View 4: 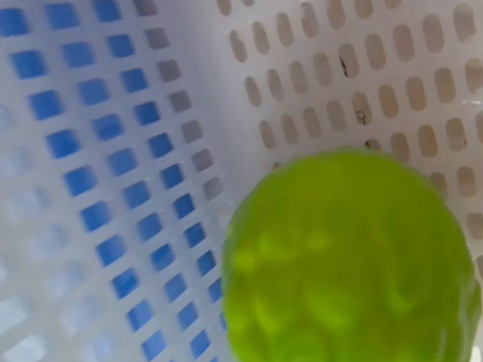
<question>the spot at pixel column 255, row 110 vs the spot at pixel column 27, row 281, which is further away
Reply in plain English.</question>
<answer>The more distant is the spot at pixel column 255, row 110.</answer>
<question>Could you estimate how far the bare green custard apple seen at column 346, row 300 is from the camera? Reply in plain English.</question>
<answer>Roughly 98 millimeters.</answer>
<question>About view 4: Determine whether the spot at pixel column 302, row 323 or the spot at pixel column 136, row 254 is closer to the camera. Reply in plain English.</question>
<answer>It looks like the spot at pixel column 302, row 323 is nearer.</answer>
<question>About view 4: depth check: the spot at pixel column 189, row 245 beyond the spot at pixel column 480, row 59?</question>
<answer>Yep</answer>
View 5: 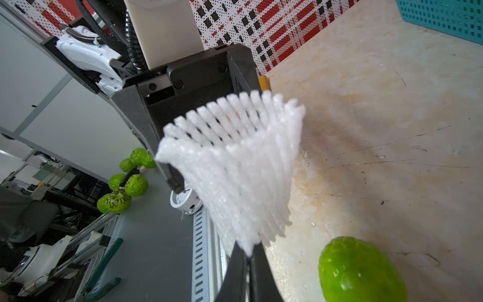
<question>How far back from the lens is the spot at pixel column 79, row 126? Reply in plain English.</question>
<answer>Looks like 708 millimeters.</answer>
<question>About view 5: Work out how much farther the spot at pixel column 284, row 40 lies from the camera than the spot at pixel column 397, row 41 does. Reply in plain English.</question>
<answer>Roughly 279 millimeters.</answer>
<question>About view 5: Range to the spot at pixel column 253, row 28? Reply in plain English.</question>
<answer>About 608 millimeters from the camera.</answer>
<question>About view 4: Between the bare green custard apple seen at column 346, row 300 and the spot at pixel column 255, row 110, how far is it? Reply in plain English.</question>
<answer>I get 84 millimeters.</answer>
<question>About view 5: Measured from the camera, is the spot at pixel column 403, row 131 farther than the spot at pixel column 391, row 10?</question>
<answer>Nope</answer>
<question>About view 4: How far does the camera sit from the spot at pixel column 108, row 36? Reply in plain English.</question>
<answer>I'd estimate 136 millimeters.</answer>
